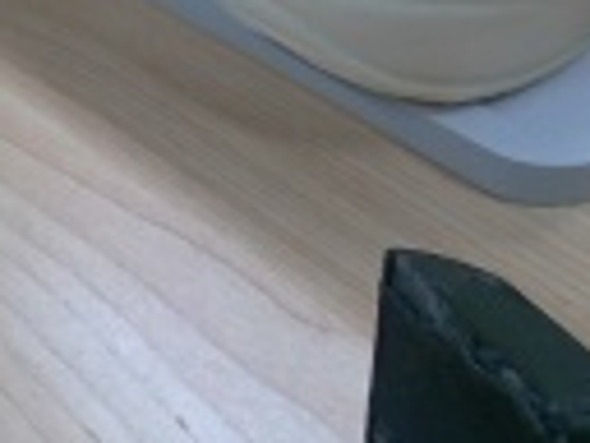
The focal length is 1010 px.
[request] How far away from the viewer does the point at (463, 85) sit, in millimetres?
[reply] It's roughly 213 mm from the lens.
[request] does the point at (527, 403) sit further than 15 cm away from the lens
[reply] No
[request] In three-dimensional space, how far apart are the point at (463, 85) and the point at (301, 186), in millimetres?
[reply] roughly 39 mm
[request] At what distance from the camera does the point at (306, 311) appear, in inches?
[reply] The camera is 8.2 in from the point at (306, 311).
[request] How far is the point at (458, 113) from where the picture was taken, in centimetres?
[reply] 22.1 cm from the camera.
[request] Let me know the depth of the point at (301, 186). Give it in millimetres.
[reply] Close to 226 mm.
